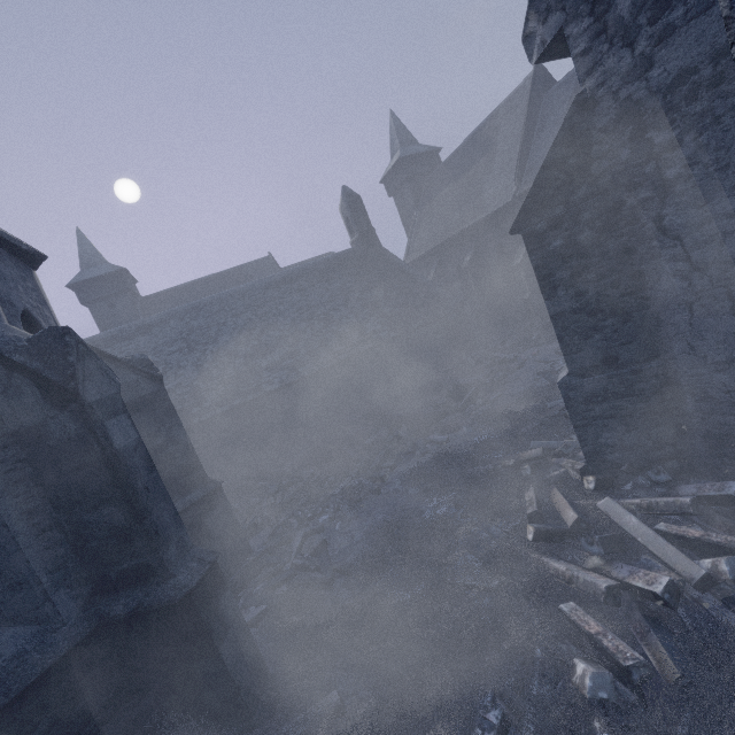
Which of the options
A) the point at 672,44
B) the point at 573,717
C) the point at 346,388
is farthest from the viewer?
the point at 346,388

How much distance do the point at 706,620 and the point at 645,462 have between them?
2.37 meters

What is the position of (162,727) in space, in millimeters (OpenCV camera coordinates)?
(-2443, 4290, 4379)

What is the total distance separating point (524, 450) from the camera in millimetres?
8430

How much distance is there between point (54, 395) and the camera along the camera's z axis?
156 inches

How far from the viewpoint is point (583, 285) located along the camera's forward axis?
17.7 ft

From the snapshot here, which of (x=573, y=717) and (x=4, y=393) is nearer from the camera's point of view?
(x=573, y=717)

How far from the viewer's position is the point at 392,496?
9.16m

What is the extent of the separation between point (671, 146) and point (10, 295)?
8643mm

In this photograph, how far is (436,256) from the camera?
27.7 meters

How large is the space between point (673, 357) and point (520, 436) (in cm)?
452

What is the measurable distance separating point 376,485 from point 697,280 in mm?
7756

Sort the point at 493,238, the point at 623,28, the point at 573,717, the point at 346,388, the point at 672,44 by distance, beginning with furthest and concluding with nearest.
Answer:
the point at 493,238, the point at 346,388, the point at 623,28, the point at 672,44, the point at 573,717

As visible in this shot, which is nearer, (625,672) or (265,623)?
(625,672)

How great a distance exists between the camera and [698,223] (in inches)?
168

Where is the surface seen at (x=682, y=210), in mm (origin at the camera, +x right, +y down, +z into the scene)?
(3723, -1851, 4340)

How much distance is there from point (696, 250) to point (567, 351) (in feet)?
6.45

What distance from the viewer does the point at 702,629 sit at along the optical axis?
3.70 m

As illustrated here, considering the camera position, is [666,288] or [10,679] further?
[666,288]

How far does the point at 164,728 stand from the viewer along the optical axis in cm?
439

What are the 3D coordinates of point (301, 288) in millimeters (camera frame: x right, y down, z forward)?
(-4057, -4833, 22578)

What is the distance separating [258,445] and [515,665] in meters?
14.7

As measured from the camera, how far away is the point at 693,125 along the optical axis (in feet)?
13.0
